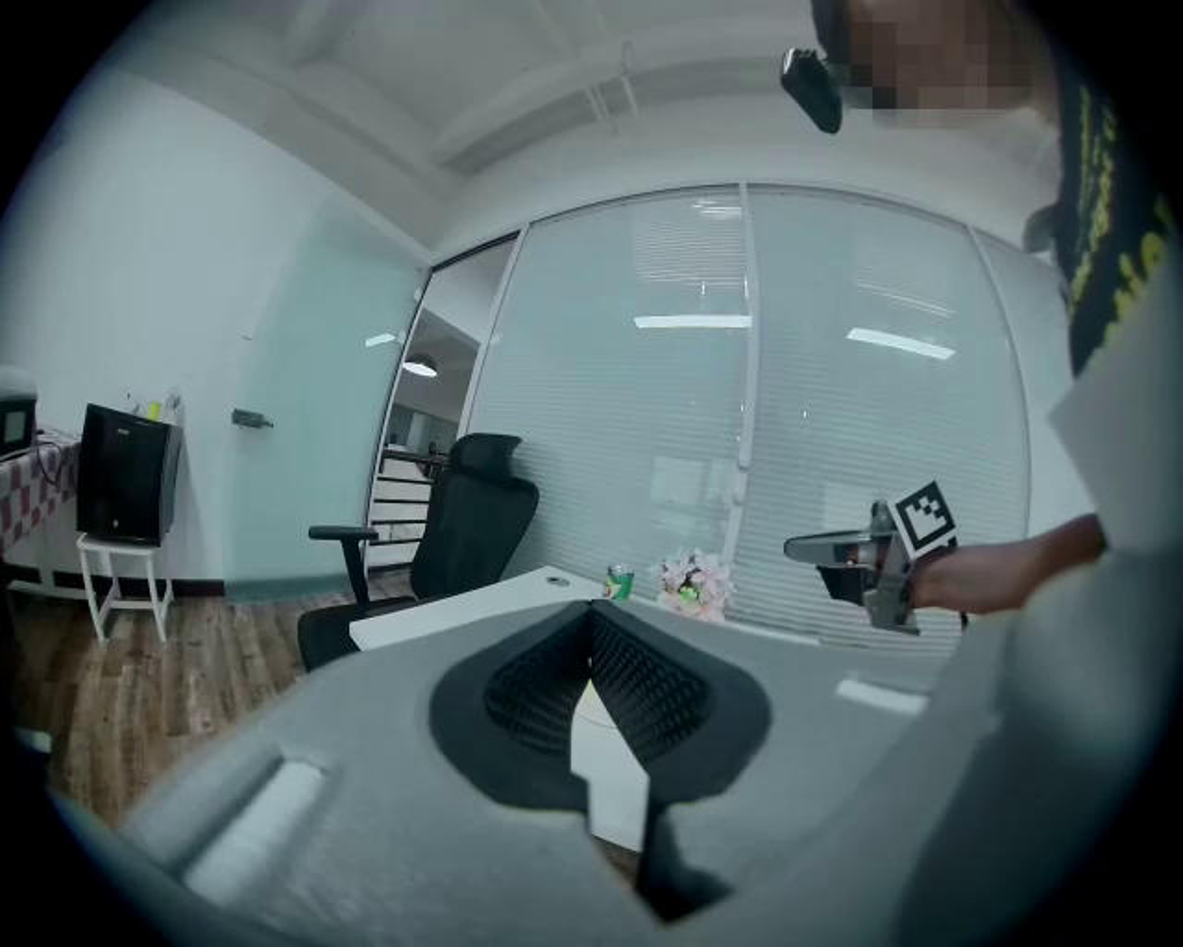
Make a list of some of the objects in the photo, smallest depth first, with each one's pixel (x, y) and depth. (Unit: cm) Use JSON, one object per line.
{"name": "pink flower bouquet", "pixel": [699, 585], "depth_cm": 49.2}
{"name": "green can", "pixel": [620, 579], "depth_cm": 61.9}
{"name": "black office chair", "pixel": [479, 513], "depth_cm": 91.5}

